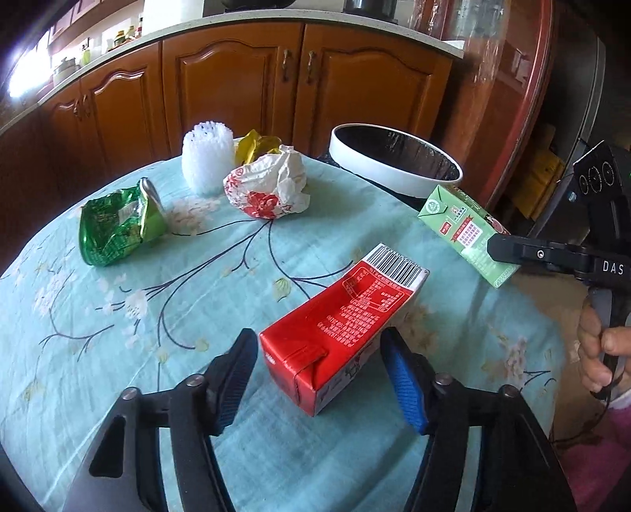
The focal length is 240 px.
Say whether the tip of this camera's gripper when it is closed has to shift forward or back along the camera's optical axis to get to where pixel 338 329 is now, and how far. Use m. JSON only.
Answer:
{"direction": "back", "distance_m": 0.030}

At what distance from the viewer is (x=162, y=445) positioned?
3.56 inches

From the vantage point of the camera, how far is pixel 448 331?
0.521 feet

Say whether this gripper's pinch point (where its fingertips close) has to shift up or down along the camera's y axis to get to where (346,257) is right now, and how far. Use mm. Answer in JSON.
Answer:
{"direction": "up", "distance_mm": 44}

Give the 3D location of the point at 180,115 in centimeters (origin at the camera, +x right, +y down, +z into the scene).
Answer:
(-47.7, -53.4, 63.0)

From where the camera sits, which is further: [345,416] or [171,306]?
[171,306]

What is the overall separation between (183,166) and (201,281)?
13.9 centimetres

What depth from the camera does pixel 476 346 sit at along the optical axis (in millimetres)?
154

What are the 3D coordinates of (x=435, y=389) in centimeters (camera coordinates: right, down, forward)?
(4.1, 4.2, 7.1)

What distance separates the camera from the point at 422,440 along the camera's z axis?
10.9 cm

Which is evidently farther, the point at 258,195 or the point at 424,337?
the point at 258,195

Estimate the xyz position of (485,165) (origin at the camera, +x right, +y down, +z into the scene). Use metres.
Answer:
(0.549, -0.340, 0.612)

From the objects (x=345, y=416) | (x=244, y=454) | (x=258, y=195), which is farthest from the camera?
(x=258, y=195)

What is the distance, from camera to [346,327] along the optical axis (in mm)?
101

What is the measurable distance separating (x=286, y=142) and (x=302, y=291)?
2.374 ft

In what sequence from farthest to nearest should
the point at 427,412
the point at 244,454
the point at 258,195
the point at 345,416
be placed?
the point at 258,195 → the point at 345,416 → the point at 244,454 → the point at 427,412

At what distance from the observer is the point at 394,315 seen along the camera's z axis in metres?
0.108

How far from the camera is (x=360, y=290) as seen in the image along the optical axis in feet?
0.378

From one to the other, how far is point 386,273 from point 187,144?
0.238 meters

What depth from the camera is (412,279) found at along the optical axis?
119 millimetres

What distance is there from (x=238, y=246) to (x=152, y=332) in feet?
0.318

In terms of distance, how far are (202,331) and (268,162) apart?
13.2cm

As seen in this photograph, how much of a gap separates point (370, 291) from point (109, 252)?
0.208 m

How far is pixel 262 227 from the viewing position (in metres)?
0.208

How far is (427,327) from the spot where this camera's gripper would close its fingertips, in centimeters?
8.4

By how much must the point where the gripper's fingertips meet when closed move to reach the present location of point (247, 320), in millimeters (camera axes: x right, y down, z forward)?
(-46, -1, 22)

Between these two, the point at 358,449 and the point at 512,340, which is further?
the point at 512,340
